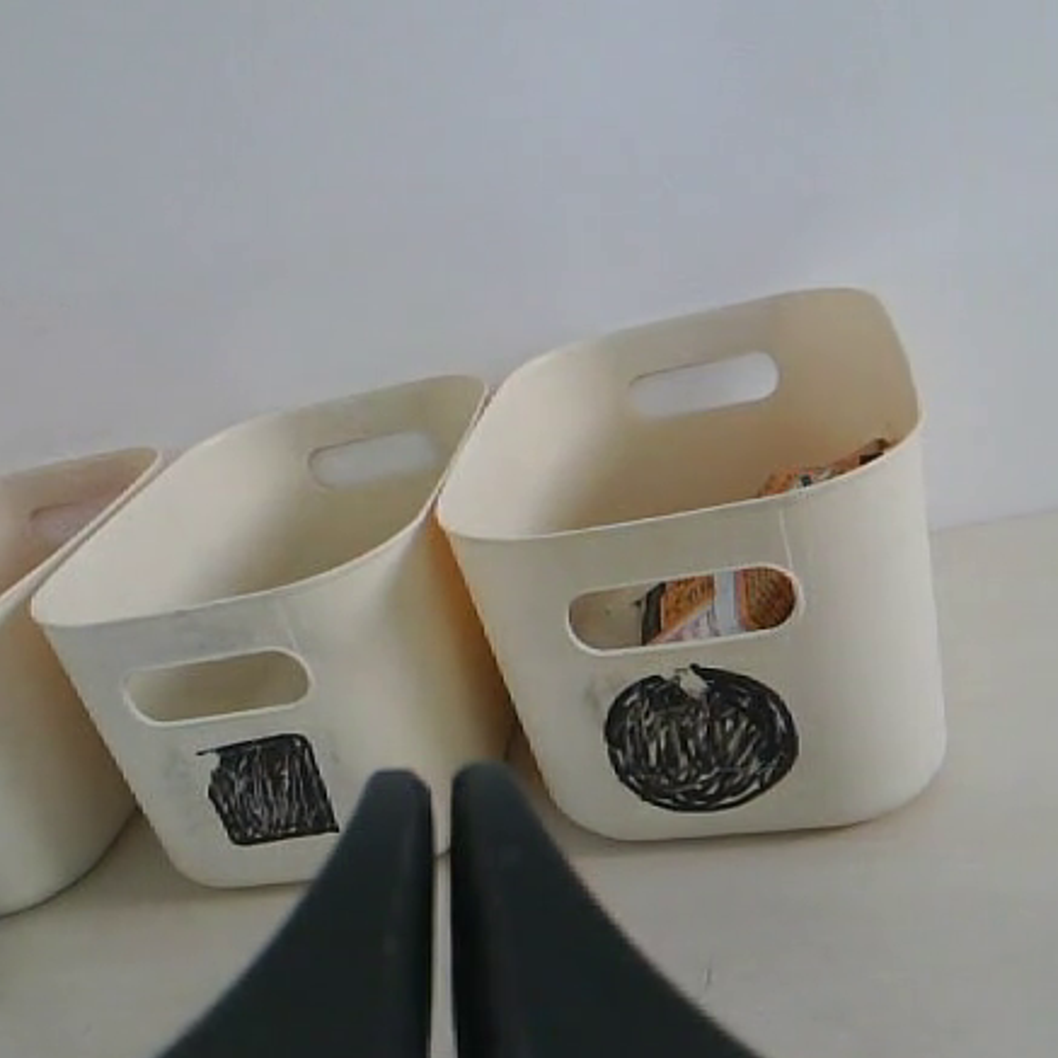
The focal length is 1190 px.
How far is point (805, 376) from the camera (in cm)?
58.9
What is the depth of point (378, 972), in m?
0.079
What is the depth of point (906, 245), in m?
0.573
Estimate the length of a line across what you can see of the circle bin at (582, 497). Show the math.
Actual span: about 15.6 cm
Edge pixels: (486, 633), (926, 533)
Span in pixels = sqrt((926 - 486)^2 + (633 - 533)^2) = 451 px
